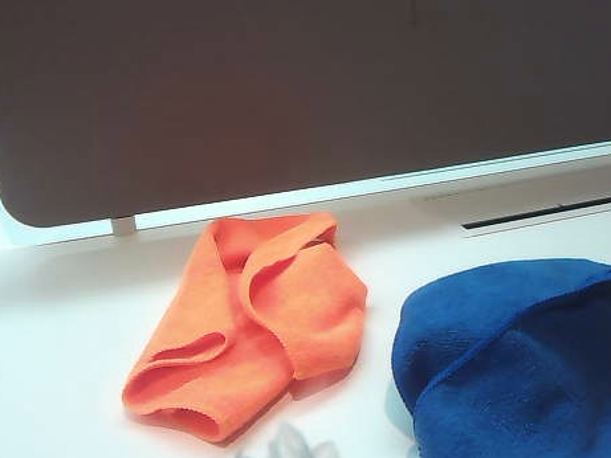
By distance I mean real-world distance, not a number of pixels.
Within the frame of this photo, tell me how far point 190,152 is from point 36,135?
13.8 cm

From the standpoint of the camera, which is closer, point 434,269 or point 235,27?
point 434,269

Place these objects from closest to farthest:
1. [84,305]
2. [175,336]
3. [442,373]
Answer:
[442,373]
[175,336]
[84,305]

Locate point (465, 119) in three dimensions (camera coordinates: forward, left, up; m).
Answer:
(0.692, -0.184, 0.125)

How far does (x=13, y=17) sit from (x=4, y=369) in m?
0.292

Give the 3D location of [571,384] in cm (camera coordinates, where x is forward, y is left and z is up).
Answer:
(30.7, -13.8, -8.1)

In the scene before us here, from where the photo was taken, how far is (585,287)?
315mm

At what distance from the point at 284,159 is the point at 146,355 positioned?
299 millimetres

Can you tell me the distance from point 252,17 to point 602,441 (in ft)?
1.505

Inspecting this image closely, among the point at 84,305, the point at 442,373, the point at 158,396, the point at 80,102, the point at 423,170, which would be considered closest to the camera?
the point at 442,373

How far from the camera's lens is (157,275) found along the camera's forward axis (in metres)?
0.536

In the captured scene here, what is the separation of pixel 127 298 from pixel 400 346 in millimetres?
263

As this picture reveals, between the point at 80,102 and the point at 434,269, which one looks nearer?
the point at 434,269

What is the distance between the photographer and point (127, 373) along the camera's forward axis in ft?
1.332

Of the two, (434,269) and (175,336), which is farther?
(434,269)

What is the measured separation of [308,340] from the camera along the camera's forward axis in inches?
14.69

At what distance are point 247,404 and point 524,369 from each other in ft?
0.506

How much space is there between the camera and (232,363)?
38.8 cm

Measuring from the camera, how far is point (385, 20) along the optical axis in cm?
61.7

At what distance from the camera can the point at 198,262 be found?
1.624ft

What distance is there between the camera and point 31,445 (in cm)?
34.8

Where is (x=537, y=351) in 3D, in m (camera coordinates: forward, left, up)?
(0.308, -0.120, -0.064)

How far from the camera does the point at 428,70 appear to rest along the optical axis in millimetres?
653
